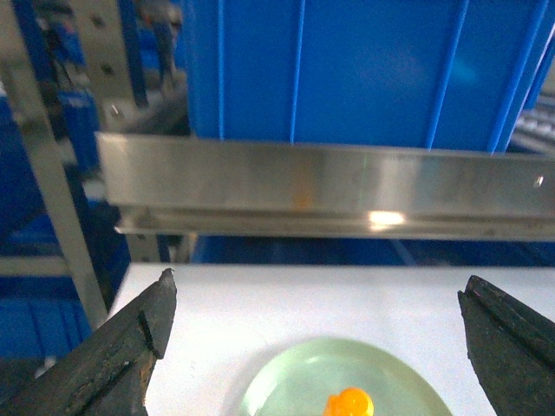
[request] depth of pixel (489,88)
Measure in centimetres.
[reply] 33.0 centimetres
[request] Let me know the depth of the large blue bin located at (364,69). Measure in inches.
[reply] 12.3 inches
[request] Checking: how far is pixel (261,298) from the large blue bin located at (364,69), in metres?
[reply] 0.264 metres
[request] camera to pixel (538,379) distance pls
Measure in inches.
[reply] 2.9 inches
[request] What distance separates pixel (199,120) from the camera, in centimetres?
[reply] 32.5 centimetres
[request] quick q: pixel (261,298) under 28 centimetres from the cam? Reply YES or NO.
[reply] NO
